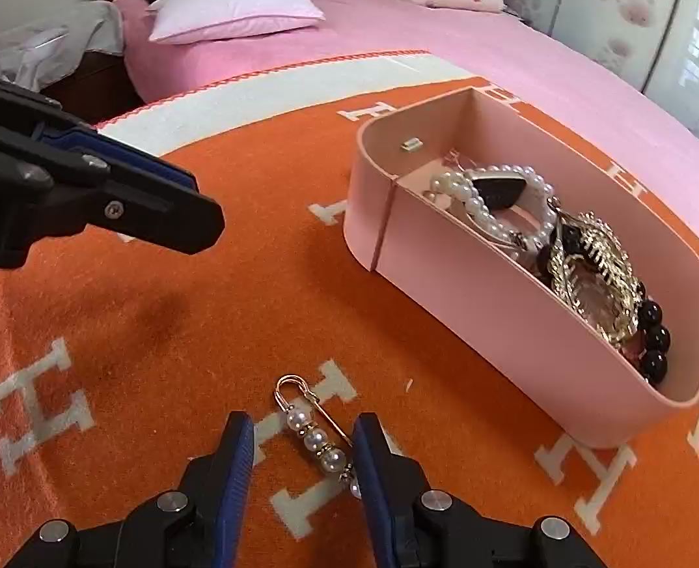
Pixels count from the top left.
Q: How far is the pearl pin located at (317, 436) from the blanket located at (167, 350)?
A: About 2.5 in.
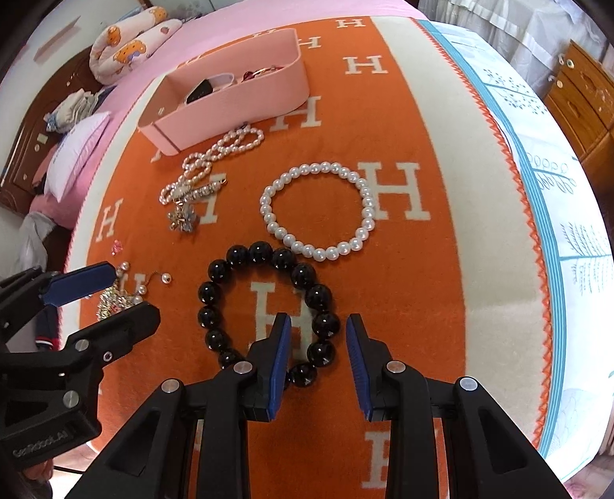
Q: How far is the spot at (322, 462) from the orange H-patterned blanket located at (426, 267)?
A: About 5.2 in.
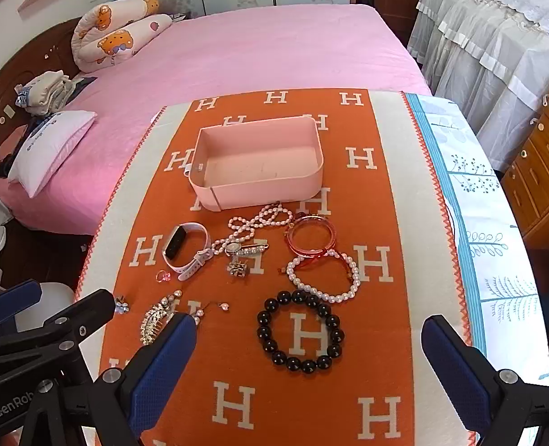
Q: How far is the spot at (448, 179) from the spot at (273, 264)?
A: About 11.3 in.
